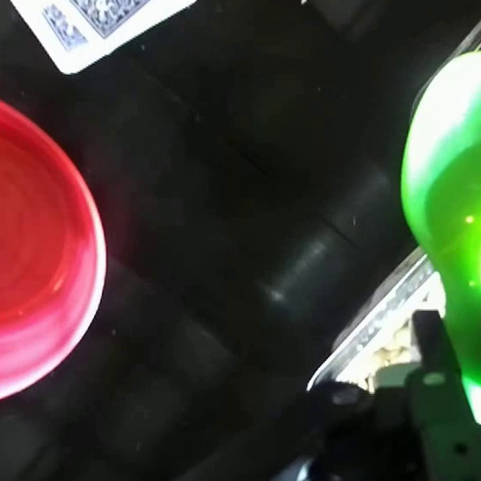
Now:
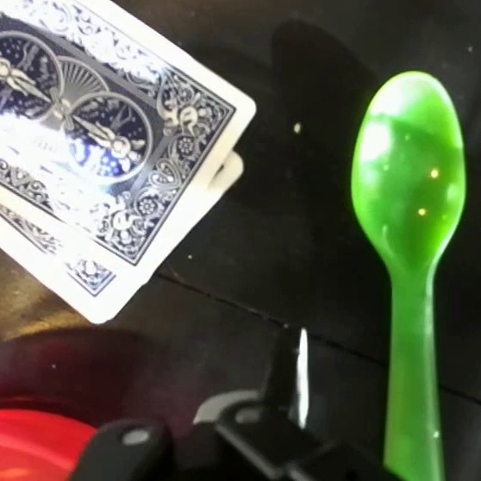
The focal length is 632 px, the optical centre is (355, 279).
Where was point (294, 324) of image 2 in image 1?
[202, 117]
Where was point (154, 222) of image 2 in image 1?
[125, 13]
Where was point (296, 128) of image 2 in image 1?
out of view
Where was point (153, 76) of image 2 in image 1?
out of view
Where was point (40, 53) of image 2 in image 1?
out of view
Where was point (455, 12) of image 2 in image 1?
out of view
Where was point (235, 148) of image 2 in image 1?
out of view
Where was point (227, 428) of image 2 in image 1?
on the gripper
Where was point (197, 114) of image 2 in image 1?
out of view
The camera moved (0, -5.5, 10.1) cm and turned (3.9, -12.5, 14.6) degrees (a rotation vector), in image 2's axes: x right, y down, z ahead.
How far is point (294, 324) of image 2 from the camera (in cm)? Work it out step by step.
In image 1: (202, 117)
Lens distortion: small
With the camera's turn undone = (202, 117) rotated by (-3.9, 12.5, -14.6) degrees = (314, 191)
Parallax in y = 191 - 324 = -133 px
Pixels from centre = 191 - 279 = -88 px
Depth = (focal length * move down - pixels from centre * move ahead) / parallax = (632 * (-5.5) - (-88) * 10.1) / (-133) = (-3476 - (-888.8)) / (-133) = -2587.2 / (-133) = 19.5 cm
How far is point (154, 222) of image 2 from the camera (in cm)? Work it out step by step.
In image 1: (125, 13)
Lens distortion: small
With the camera's turn undone = (125, 13) rotated by (-3.9, 12.5, -14.6) degrees = (225, 120)
Parallax in y = 120 - 222 = -102 px
Pixels from centre = 120 - 279 = -159 px
Depth = (focal length * move down - pixels from centre * move ahead) / parallax = (632 * (-5.5) - (-159) * 10.1) / (-102) = (-3476 - (-1605.9)) / (-102) = -1870.1 / (-102) = 18.3 cm
